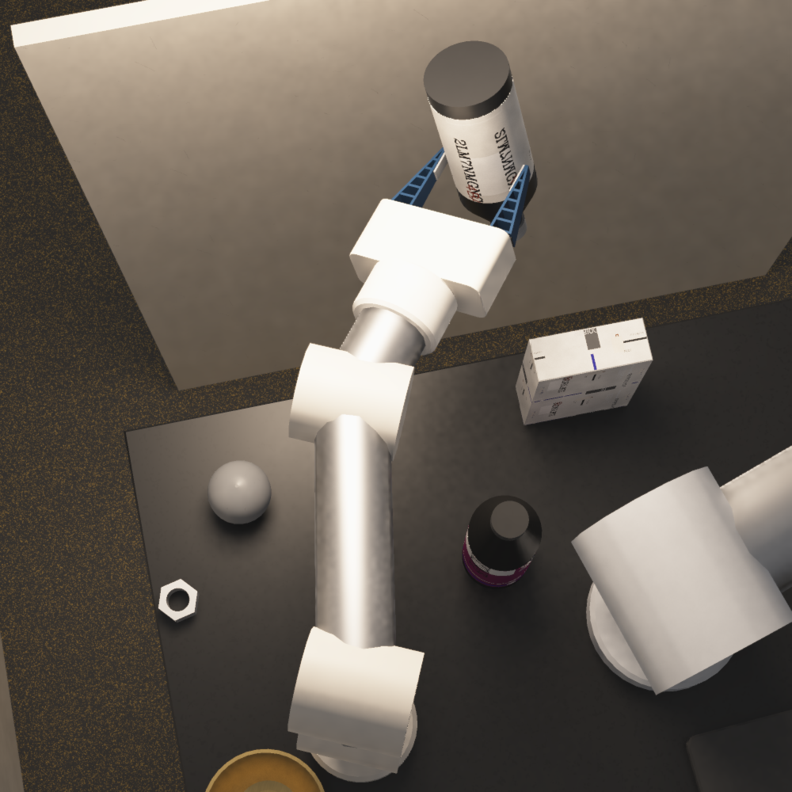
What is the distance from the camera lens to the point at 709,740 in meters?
1.48

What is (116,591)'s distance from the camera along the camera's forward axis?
7.976ft

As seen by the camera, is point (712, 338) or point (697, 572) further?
point (712, 338)

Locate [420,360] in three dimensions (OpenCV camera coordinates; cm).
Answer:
(3.7, -5.2, 251.8)

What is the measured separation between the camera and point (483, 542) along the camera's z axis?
1383 millimetres

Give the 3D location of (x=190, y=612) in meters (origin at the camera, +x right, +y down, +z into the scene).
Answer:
(-0.181, 0.191, 1.496)

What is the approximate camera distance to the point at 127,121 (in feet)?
5.19

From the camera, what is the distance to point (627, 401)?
60.92 inches

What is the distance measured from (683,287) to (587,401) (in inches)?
41.84

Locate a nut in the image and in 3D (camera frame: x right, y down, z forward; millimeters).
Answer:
(173, 588), at (-197, 171, 1502)

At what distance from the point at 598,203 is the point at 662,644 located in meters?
1.10

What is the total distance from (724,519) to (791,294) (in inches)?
60.61

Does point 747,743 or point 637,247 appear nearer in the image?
point 747,743

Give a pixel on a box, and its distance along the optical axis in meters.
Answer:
(582, 371), 1.406 meters

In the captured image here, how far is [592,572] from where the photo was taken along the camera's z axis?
109.7 cm

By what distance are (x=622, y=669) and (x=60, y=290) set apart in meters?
1.34

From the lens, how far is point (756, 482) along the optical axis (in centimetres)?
110.7

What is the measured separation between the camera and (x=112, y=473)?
2.47 m

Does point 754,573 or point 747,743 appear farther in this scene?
point 747,743
